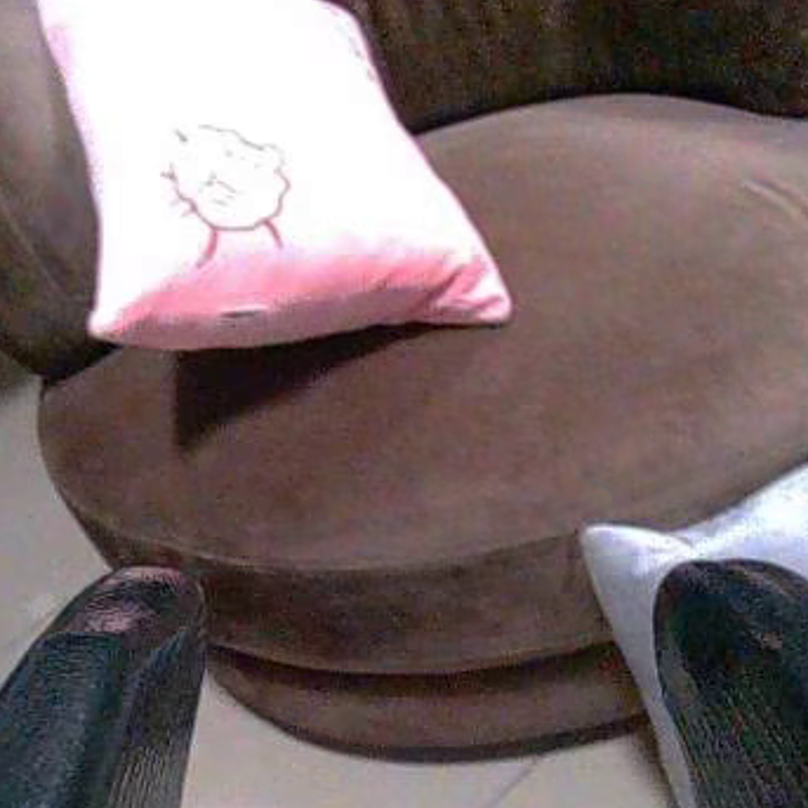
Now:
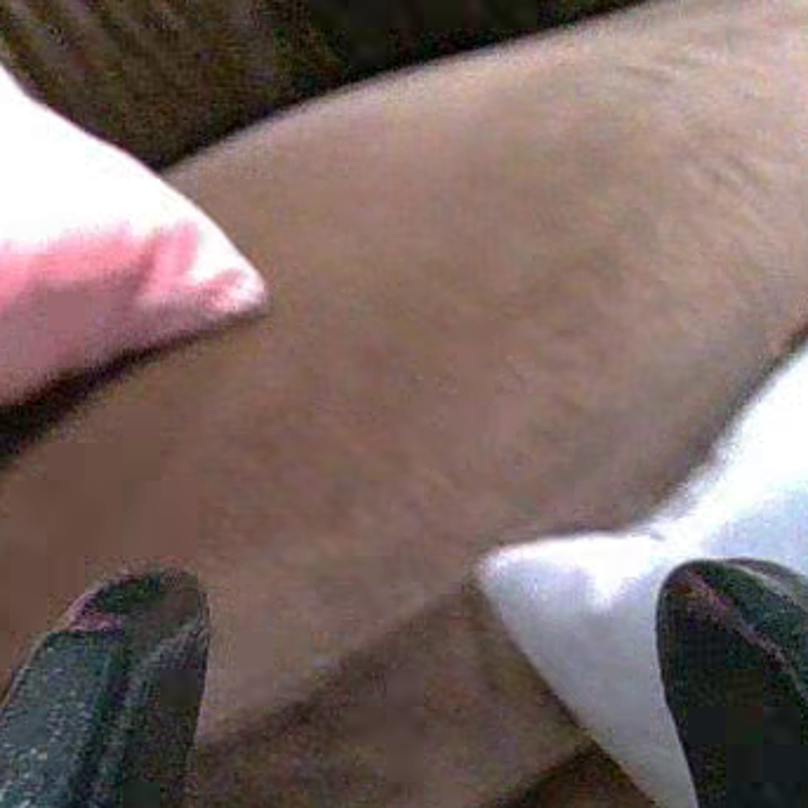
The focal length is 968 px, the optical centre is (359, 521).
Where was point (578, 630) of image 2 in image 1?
[622, 580]
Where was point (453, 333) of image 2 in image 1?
[616, 382]
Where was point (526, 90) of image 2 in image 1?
[731, 198]
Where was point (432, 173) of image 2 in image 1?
[643, 249]
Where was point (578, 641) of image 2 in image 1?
[620, 586]
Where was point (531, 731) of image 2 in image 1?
[580, 621]
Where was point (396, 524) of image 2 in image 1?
[545, 489]
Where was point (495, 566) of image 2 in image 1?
[591, 529]
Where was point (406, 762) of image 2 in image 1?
[505, 615]
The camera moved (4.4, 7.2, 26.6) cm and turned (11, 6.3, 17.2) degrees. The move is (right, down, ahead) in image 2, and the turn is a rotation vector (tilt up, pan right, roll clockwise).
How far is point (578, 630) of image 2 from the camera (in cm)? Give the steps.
Match in image 1: (622, 580)
Lens distortion: small
With the camera's turn undone = (622, 580) rotated by (-11, -6.3, -17.2) degrees = (550, 699)
Parallax in y = 699 - 630 = 69 px
Pixels from centre = 699 - 521 = 178 px
Depth = (focal length * move down - pixels from centre * move ahead) / parallax = (968 * 7.2 - 178 * 26.6) / 69 = (6969.6 - 4734.8) / 69 = 2234.8 / 69 = 32.4 cm
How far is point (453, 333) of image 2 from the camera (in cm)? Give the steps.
Match in image 1: (616, 382)
Lens distortion: small
With the camera's turn undone = (616, 382) rotated by (-11, -6.3, -17.2) degrees = (480, 516)
Parallax in y = 516 - 333 = 183 px
Pixels from centre = 516 - 521 = -5 px
Depth = (focal length * move down - pixels from centre * move ahead) / parallax = (968 * 7.2 - (-5) * 26.6) / 183 = (6969.6 - (-133)) / 183 = 7102.6 / 183 = 38.8 cm
